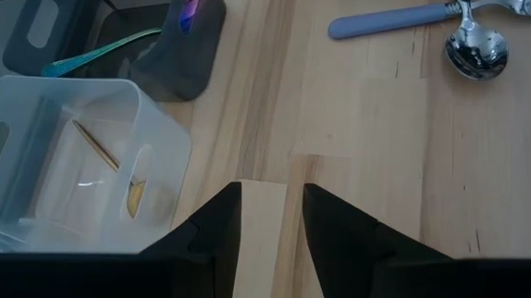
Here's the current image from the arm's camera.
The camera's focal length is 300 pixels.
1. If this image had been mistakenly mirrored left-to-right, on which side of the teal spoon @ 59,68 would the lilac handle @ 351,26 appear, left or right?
left
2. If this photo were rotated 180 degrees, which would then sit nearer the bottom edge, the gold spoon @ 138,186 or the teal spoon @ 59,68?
the teal spoon
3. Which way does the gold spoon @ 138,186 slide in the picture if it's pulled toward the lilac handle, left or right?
right
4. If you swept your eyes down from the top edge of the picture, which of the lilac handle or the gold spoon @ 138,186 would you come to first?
the lilac handle
